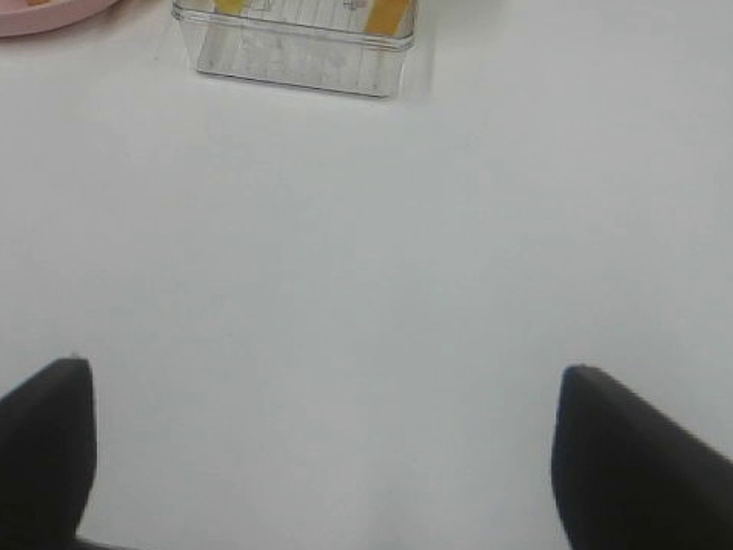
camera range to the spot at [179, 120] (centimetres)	42.0
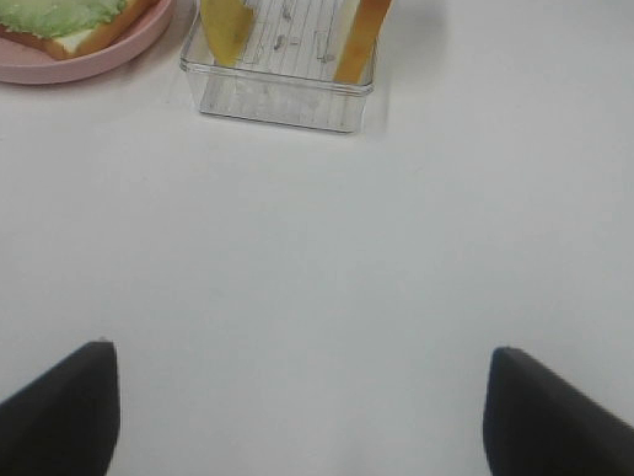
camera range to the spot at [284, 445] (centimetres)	32.1
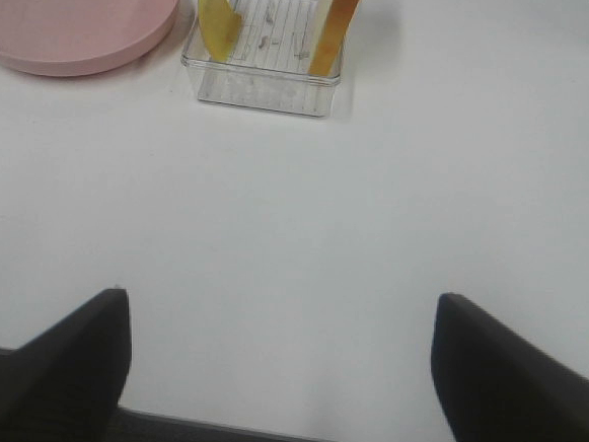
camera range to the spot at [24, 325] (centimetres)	33.2
